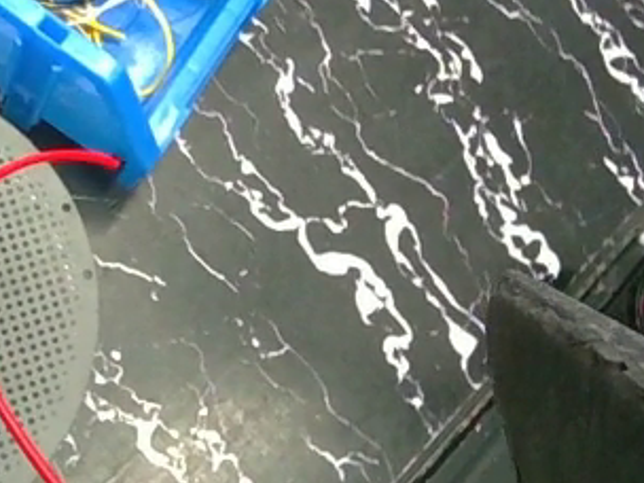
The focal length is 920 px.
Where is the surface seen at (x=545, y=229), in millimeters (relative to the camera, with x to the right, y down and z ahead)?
(133, -8, 571)

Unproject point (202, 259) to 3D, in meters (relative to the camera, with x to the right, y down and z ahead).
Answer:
(-0.063, 0.009, 0.473)

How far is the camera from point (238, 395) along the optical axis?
0.467 metres

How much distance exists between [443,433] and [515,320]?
1.270 feet

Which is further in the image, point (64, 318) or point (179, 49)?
point (179, 49)

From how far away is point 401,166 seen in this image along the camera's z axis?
0.537 metres

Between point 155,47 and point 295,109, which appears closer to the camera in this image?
point 155,47

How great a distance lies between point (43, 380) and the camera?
365 mm

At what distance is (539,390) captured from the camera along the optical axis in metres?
0.130

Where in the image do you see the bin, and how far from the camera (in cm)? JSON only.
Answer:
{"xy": [189, 37], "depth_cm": 47.9}

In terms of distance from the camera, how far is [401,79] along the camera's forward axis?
21.62 inches

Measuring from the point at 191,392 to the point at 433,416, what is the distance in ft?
0.450

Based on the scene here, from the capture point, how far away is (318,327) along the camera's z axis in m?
0.494

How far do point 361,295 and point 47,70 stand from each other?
218 mm

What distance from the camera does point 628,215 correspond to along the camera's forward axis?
0.603 m

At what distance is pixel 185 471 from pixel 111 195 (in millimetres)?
140

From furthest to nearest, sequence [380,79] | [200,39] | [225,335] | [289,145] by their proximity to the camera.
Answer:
[380,79] → [289,145] → [225,335] → [200,39]

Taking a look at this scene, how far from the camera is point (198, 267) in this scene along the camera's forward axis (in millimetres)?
471
